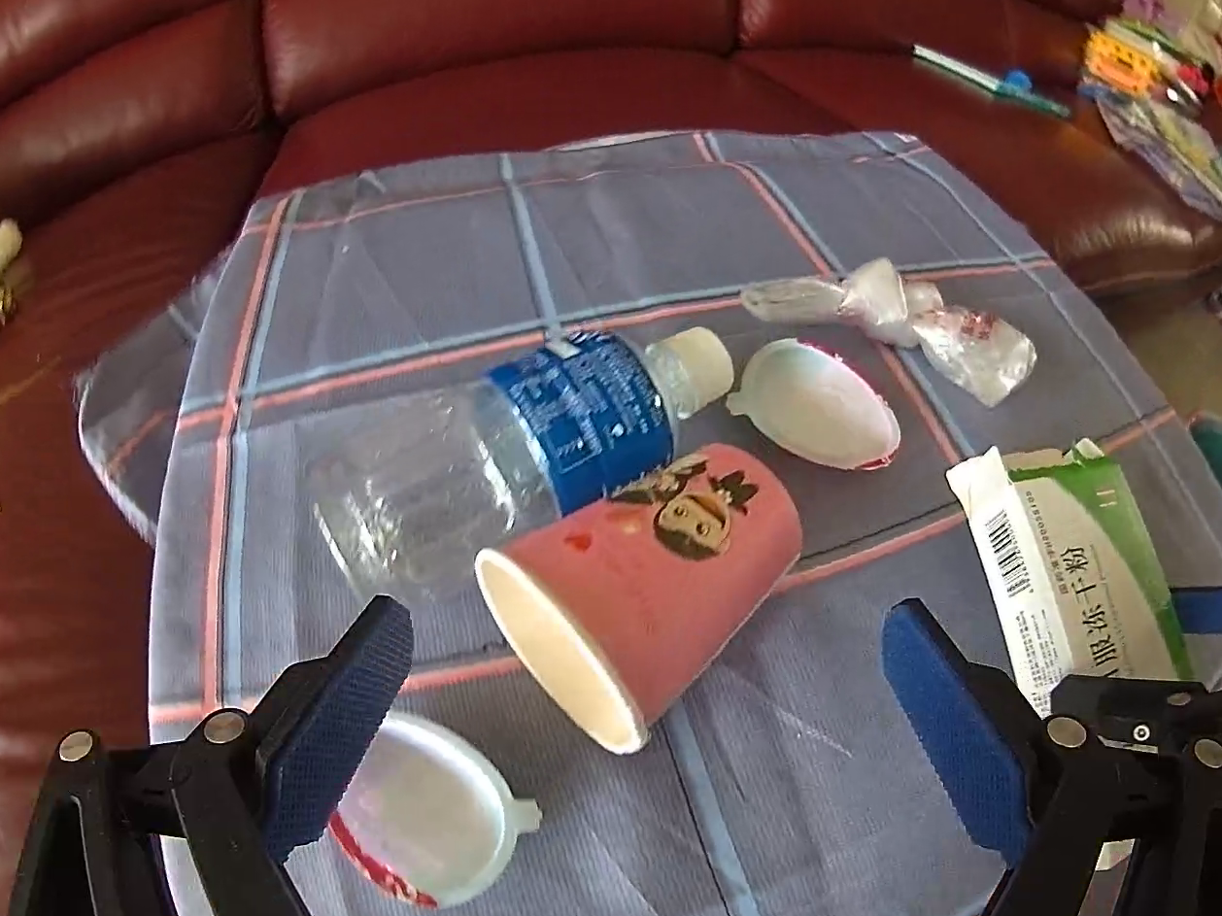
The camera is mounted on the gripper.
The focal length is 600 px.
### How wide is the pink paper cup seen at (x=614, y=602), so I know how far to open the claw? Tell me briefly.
About 5.6 centimetres, judging by the image.

